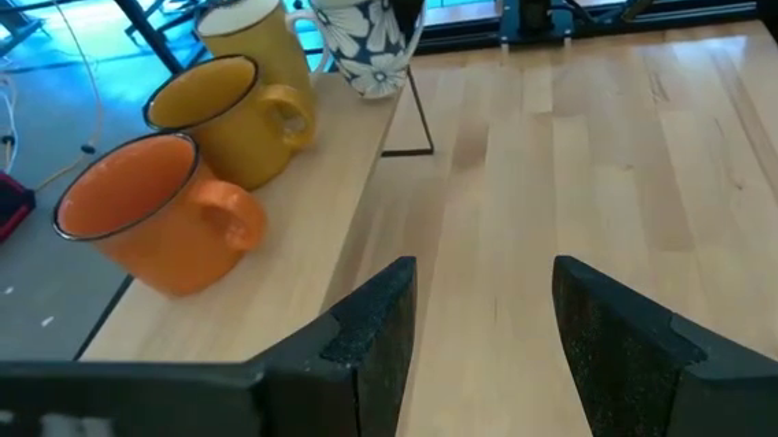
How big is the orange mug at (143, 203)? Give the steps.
True span: about 14.0 cm
Edge pixels: (97, 160), (221, 276)
Span in the image = sqrt((221 - 97)^2 + (276 - 160)^2) = 170 px
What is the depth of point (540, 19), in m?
0.753
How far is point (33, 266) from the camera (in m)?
1.935
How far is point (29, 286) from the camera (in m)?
1.856
